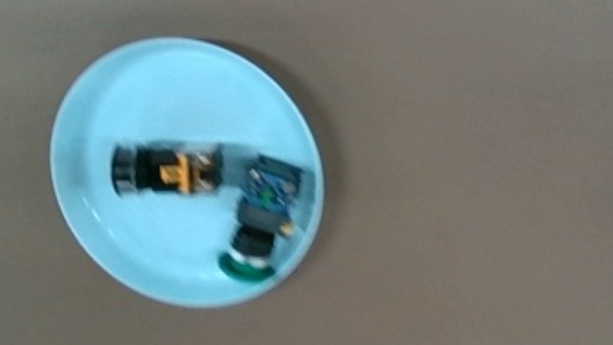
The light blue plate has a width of 18.2 cm.
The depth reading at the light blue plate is 46.6 cm.
